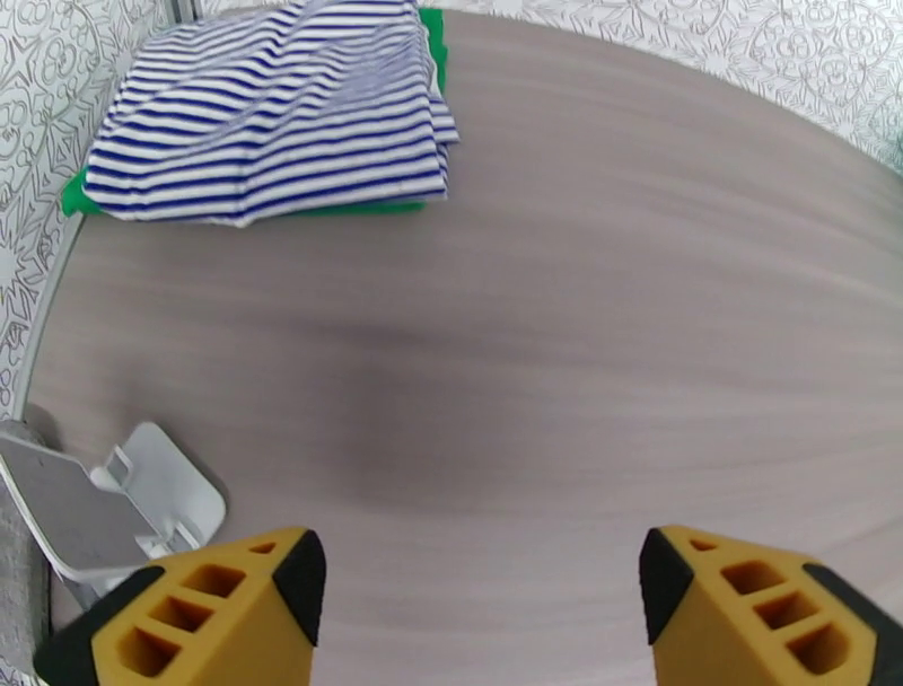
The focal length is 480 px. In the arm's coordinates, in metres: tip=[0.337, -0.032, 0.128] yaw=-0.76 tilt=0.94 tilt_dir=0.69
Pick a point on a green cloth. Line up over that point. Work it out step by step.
Green cloth: pixel (77, 199)
Where the gripper would land: (425, 558)
Error right in the image ≈ -0.249 m
Error up in the image ≈ 0.182 m
Image right, in the arm's axes = (cos(yaw), sin(yaw)) = (cos(-0.76), sin(-0.76)) = (0.725, -0.689)
Image up, in the arm's axes = (-sin(yaw), cos(yaw)) = (0.689, 0.725)
Move = error right × image right + error up × image up = -0.249 × (0.725, -0.689) + 0.182 × (0.689, 0.725) = (-0.055, 0.304) m
Target = tip + move = (0.337, -0.032) + (-0.055, 0.304) = (0.282, 0.272) m
Length of the move = √((-0.055)² + 0.304²) = 0.309 m
Already lined up (within 0.02 m)? 0.309 ≥ 0.02, so no
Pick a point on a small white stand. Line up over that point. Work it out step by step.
Small white stand: pixel (113, 509)
Where the gripper would land: (425, 558)
Error right in the image ≈ -0.151 m
Error up in the image ≈ 0.002 m
Image right, in the arm's axes = (cos(yaw), sin(yaw)) = (cos(-0.76), sin(-0.76)) = (0.725, -0.689)
Image up, in the arm's axes = (-sin(yaw), cos(yaw)) = (0.689, 0.725)
Move = error right × image right + error up × image up = -0.151 × (0.725, -0.689) + 0.002 × (0.689, 0.725) = (-0.108, 0.105) m
Target = tip + move = (0.337, -0.032) + (-0.108, 0.105) = (0.229, 0.073) m
Length of the move = √((-0.108)² + 0.105²) = 0.151 m
Already lined up (within 0.02 m)? 0.151 ≥ 0.02, so no
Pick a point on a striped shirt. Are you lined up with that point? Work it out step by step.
Striped shirt: pixel (271, 114)
Where the gripper would land: (425, 558)
Error right in the image ≈ -0.109 m
Error up in the image ≈ 0.235 m
Image right, in the arm's axes = (cos(yaw), sin(yaw)) = (cos(-0.76), sin(-0.76)) = (0.725, -0.689)
Image up, in the arm's axes = (-sin(yaw), cos(yaw)) = (0.689, 0.725)
Move = error right × image right + error up × image up = -0.109 × (0.725, -0.689) + 0.235 × (0.689, 0.725) = (0.083, 0.245) m
Target = tip + move = (0.337, -0.032) + (0.083, 0.245) = (0.420, 0.213) m
Length of the move = √(0.083² + 0.245²) = 0.259 m
Lined up (within 0.02 m)? 0.259 ≥ 0.02, so no
